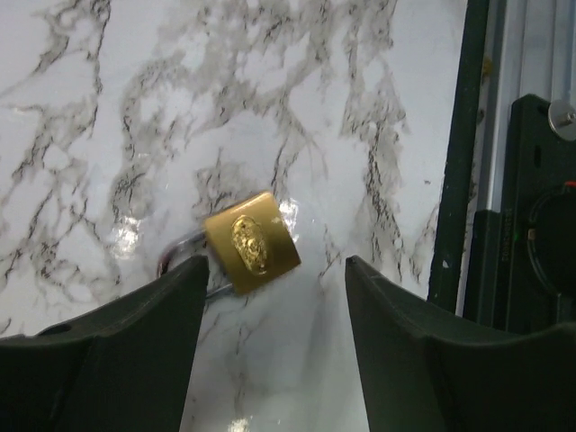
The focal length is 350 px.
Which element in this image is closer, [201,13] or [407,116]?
[201,13]

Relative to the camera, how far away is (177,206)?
155 millimetres

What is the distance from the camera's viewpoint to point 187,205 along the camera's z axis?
15.6 cm

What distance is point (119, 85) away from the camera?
156 mm

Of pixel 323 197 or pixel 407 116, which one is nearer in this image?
pixel 323 197

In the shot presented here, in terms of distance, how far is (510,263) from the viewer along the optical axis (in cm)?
20.4

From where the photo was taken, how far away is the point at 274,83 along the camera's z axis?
0.18m

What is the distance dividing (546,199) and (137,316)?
0.23 m

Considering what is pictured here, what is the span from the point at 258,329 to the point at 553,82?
27.6 cm

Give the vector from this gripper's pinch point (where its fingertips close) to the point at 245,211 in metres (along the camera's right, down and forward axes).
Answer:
(-0.012, -0.023, -0.004)

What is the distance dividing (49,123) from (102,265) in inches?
2.47

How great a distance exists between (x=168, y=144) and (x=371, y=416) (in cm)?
13.4

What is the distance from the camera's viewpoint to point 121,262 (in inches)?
5.66

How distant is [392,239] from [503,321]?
0.263 ft

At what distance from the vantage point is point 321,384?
162 millimetres

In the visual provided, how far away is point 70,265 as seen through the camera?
13.8 cm

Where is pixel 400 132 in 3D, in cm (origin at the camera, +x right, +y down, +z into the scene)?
(6.3, -5.0, 20.2)

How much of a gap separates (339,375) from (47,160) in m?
0.16

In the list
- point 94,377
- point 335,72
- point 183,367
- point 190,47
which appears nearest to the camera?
point 94,377

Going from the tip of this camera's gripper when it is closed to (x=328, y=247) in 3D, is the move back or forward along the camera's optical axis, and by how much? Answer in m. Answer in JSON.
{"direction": "forward", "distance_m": 0.026}

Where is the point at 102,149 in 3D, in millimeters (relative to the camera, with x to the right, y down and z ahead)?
(-80, -30, 149)

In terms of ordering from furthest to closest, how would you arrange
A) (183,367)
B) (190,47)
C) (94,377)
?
(190,47), (183,367), (94,377)

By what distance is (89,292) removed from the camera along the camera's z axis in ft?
0.45

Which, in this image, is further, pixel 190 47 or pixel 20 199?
pixel 190 47

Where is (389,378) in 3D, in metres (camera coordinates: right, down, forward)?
(0.025, 0.039, 0.087)

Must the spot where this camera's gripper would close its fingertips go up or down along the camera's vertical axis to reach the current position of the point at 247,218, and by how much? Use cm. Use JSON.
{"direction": "up", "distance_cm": 2.0}

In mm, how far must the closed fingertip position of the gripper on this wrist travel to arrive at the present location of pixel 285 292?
21
